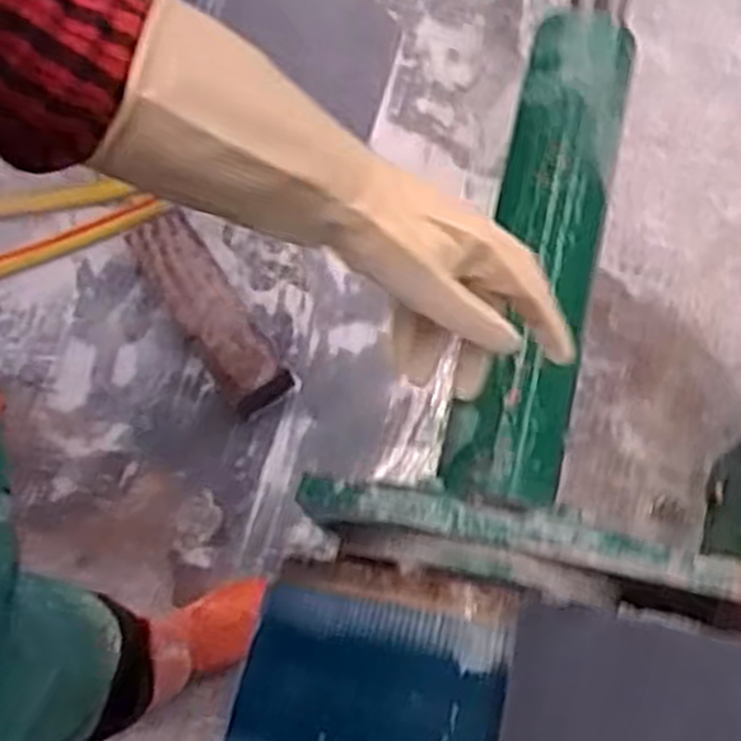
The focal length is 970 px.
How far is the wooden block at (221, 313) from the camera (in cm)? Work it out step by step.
Edges: (146, 222), (270, 404)
True size ≈ 30.1 cm
Size in the image = √((270 - 146)² + (404 - 222)²) = 220 px
Depth = focal length · true size / size in the image = 970 · 30.1 / 220 = 132.7 cm
